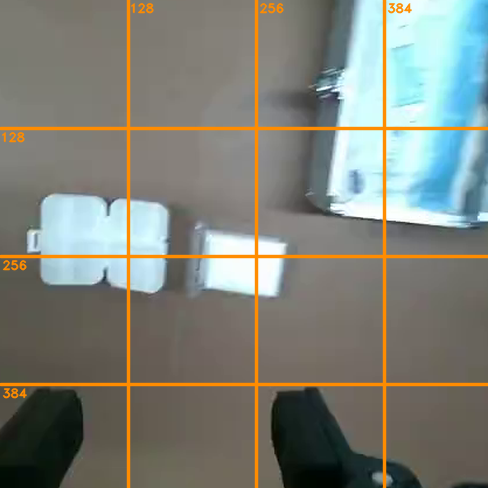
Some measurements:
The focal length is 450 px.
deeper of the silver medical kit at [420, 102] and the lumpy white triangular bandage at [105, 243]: the lumpy white triangular bandage
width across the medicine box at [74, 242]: 4.3 inches
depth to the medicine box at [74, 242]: 21.9 inches
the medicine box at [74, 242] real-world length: 6.7 inches
